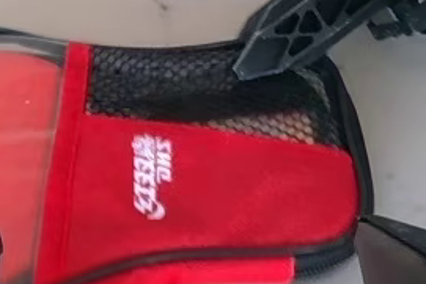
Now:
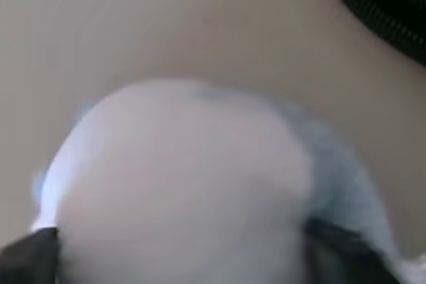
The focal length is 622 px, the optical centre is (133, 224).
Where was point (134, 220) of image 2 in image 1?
out of view
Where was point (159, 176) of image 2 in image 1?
out of view
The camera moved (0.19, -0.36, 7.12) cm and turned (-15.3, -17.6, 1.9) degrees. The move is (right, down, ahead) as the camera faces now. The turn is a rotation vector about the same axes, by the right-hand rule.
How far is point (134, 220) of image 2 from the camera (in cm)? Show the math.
Match in image 1: out of view, so can't triangulate
Depth ≈ 12.8 cm
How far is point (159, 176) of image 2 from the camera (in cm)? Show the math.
Match in image 1: out of view, so can't triangulate
Depth ≈ 13.2 cm
